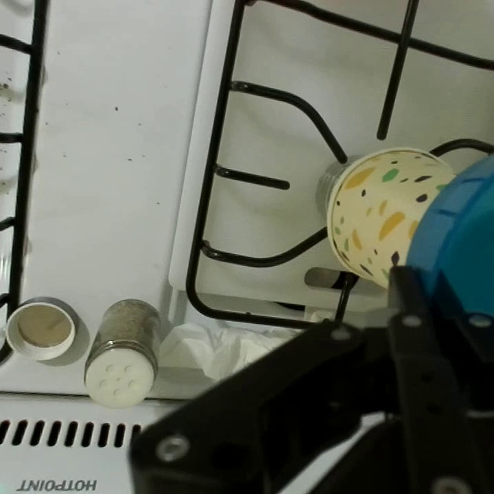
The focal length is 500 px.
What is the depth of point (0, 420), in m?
0.351
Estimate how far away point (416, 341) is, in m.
0.117
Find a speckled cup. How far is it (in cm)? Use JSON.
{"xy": [384, 206], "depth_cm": 24.7}
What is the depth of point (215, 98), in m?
0.356
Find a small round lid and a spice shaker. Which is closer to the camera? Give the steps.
Small round lid: at (43, 331), depth ≈ 36.8 cm
Spice shaker: at (119, 370), depth ≈ 30.4 cm
Comparison: 30.4 < 36.8
Closer: spice shaker
